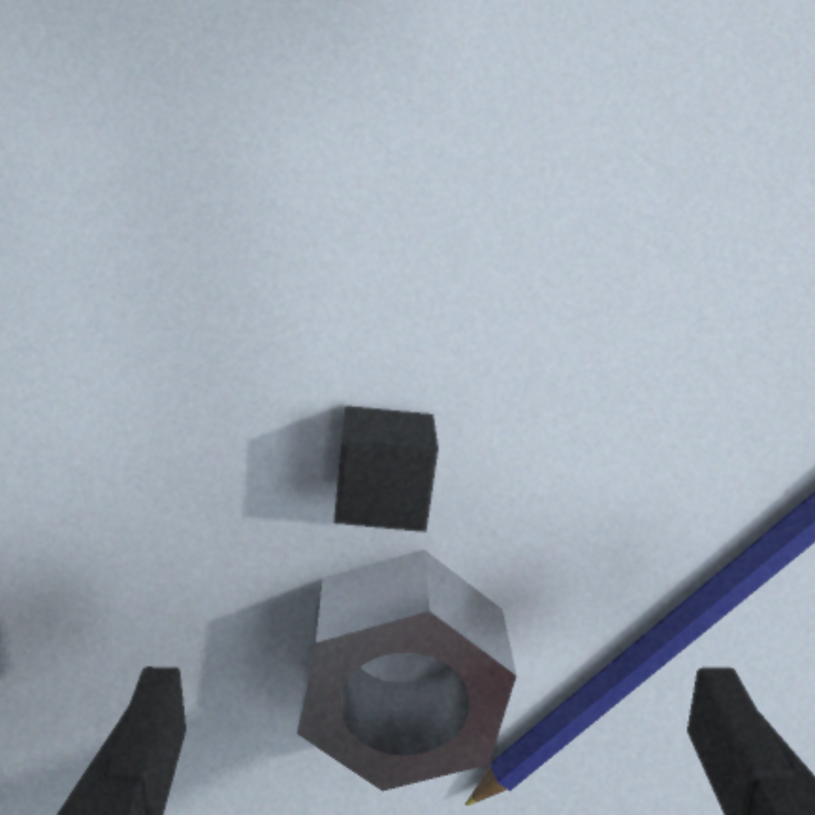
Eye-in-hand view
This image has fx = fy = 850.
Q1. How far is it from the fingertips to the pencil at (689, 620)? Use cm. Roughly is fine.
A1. 6 cm

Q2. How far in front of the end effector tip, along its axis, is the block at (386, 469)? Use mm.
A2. 22 mm

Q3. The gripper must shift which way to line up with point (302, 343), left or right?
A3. left

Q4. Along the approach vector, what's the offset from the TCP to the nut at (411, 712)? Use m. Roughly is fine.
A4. 0.03 m

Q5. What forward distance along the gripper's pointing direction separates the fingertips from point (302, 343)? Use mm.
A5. 39 mm

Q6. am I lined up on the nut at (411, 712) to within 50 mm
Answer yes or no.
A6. yes

